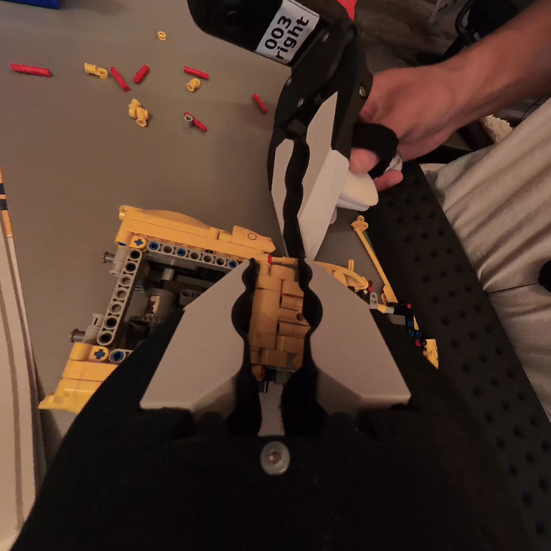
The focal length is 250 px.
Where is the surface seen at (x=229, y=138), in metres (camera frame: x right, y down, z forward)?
(-0.045, -0.134, 0.255)

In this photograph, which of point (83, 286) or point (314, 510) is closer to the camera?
point (314, 510)

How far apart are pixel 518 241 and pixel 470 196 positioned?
0.068 m

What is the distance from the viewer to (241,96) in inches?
11.03

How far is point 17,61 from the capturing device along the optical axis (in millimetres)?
217

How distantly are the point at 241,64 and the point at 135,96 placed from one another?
132mm

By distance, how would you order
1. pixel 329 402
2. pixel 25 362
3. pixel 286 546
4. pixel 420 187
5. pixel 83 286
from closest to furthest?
pixel 286 546 → pixel 329 402 → pixel 25 362 → pixel 83 286 → pixel 420 187

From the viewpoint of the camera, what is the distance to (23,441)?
0.433 feet

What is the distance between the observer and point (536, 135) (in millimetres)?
222

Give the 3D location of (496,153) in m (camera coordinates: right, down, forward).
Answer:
(0.220, -0.119, 0.248)

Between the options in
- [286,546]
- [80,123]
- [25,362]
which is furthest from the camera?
[80,123]

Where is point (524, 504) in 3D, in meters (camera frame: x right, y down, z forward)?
(0.200, 0.183, 0.189)

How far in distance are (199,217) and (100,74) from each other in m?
0.156

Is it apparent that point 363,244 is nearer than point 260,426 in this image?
No

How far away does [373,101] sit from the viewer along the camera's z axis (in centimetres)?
18.9

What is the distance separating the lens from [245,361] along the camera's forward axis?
0.241 feet

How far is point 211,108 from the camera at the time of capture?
261 mm

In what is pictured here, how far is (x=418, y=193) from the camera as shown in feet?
0.925

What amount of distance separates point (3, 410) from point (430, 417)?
0.669 ft

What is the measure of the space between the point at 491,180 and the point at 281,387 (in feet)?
0.948

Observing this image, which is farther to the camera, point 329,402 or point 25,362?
point 25,362

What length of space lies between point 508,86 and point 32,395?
0.405 metres

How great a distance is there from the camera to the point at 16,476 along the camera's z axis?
0.408ft
